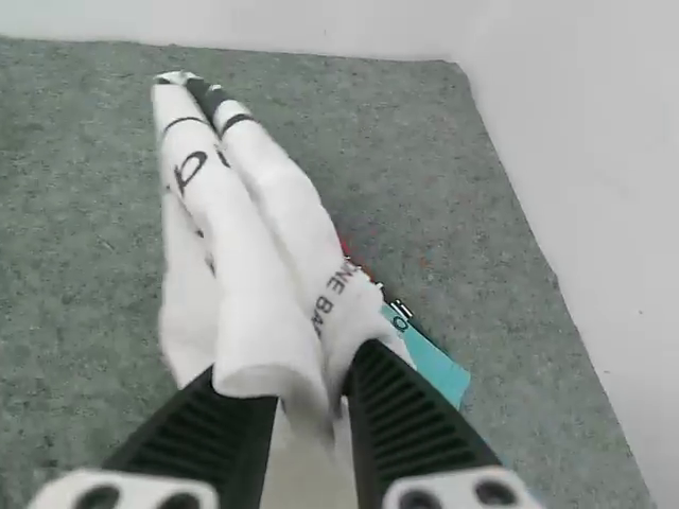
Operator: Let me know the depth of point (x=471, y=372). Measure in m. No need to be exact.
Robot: 0.44m
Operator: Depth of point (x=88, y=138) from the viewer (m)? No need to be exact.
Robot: 0.41m
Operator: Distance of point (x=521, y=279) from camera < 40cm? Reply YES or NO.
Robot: NO
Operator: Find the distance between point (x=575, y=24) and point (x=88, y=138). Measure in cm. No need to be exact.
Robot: 47cm
